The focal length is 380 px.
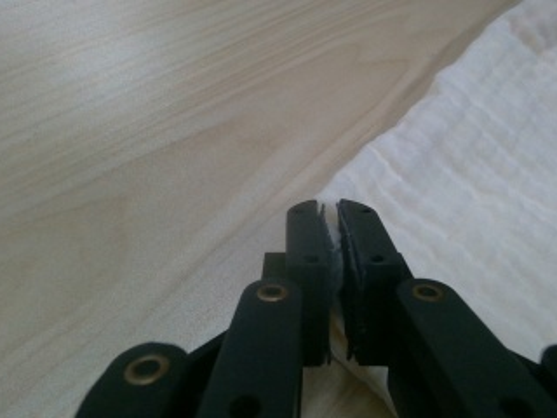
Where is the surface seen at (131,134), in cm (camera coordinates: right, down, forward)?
(-5.1, -2.6, 13.3)

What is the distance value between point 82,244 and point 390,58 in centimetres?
14.6

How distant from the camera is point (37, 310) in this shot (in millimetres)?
101

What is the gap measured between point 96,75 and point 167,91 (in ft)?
0.09

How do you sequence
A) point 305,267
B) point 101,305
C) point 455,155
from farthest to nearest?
point 455,155 > point 101,305 > point 305,267

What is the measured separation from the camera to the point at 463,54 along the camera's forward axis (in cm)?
17.3

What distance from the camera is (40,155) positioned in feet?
0.41

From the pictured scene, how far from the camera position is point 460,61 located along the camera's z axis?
0.556 feet

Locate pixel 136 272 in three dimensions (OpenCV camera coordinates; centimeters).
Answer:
(-4.0, 1.8, 10.9)

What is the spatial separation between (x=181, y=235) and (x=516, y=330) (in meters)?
0.09

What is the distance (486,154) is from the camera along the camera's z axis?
132mm

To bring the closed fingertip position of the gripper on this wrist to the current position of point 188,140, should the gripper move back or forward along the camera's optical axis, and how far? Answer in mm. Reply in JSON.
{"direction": "forward", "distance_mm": 21}

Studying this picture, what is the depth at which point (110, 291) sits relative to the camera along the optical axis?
10.5 centimetres

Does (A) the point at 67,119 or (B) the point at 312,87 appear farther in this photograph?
(B) the point at 312,87

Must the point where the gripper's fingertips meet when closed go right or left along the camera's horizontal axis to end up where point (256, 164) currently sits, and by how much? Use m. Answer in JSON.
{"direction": "left", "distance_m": 0.021}

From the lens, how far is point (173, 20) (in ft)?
0.55

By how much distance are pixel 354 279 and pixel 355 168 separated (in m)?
0.05

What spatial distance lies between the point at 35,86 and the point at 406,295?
0.15 m

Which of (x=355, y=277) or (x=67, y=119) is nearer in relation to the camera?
(x=355, y=277)

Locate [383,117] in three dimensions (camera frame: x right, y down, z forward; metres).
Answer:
(0.042, -0.037, 0.150)

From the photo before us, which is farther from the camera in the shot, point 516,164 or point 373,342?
point 516,164

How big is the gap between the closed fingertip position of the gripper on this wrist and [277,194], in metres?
0.02

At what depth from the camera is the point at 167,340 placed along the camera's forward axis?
0.10 meters

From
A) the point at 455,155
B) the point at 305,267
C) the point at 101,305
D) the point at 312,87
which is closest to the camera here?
the point at 305,267

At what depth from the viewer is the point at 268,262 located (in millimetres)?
84

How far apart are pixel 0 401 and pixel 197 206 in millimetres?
68

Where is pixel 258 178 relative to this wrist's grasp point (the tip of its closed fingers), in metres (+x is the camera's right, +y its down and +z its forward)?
(-0.021, -0.018, 0.016)
